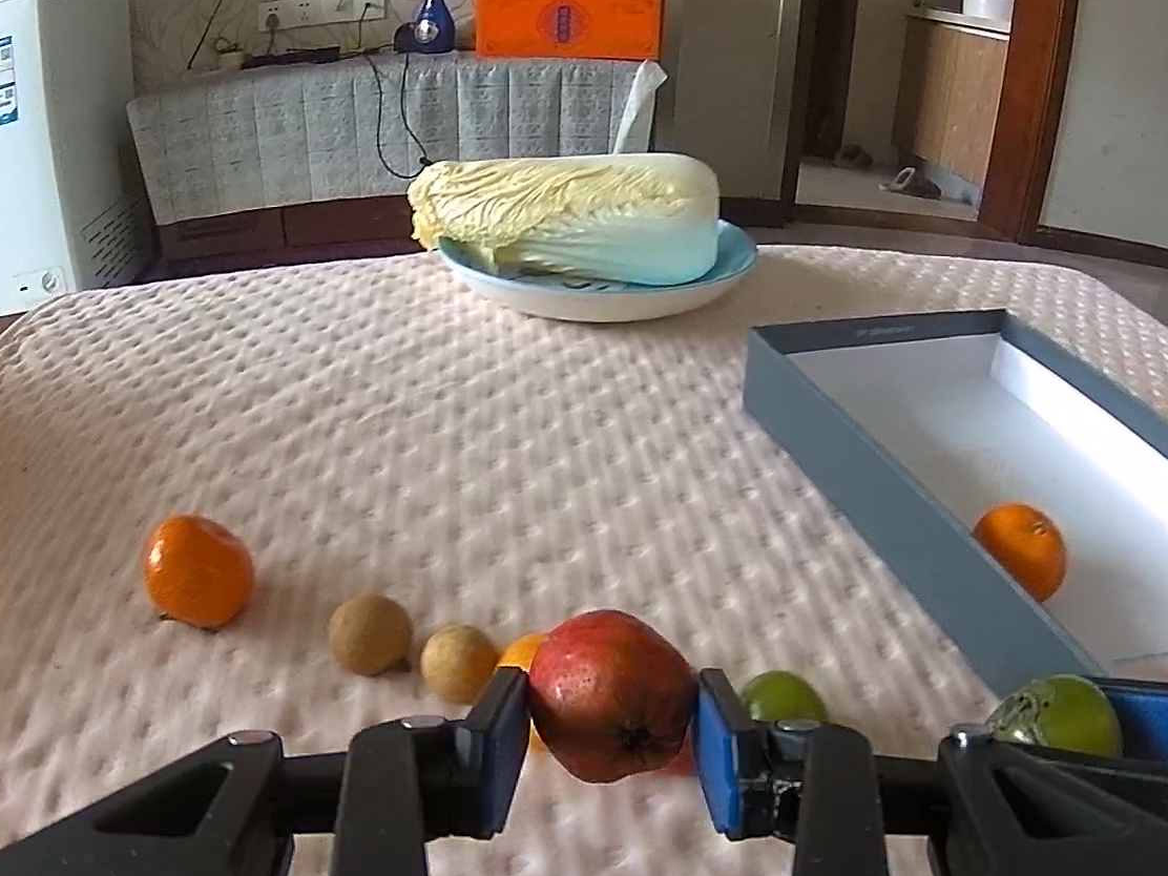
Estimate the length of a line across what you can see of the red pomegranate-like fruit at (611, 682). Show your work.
Actual size ≈ 3.3 cm
Endpoints: (596, 611), (631, 775)
Apparent size = sqrt((631 - 596)^2 + (775 - 611)^2) = 168 px
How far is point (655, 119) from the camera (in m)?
1.979
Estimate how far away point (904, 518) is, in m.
0.267
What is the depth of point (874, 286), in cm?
53.0
